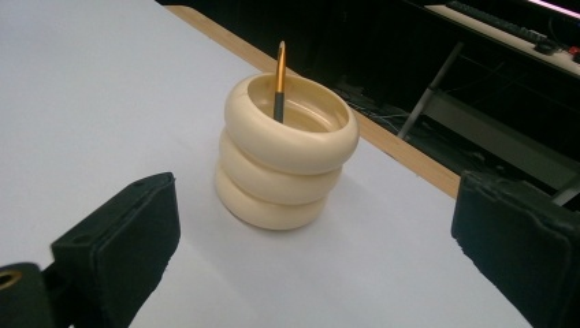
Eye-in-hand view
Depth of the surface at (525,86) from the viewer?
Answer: 1407 millimetres.
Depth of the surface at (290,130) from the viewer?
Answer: 190 millimetres.
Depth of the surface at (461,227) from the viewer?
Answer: 86 millimetres.
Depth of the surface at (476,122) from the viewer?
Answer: 1516 millimetres.
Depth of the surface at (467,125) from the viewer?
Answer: 1551 millimetres.
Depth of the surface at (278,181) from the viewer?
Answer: 207 millimetres.
